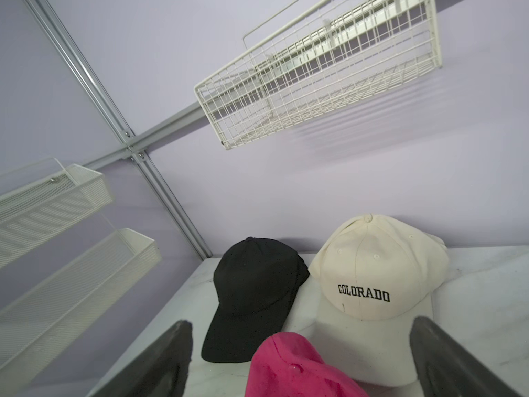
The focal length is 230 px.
Operator: Towing the black cap @ (260, 273) and the pink cap @ (293, 380) away from the lens together, is the pink cap @ (293, 380) the trailing one?
Robot: yes
Operator: Would it be correct to say the pink cap @ (293, 380) sits farther from the lens than the black cap @ (260, 273)?
Robot: no
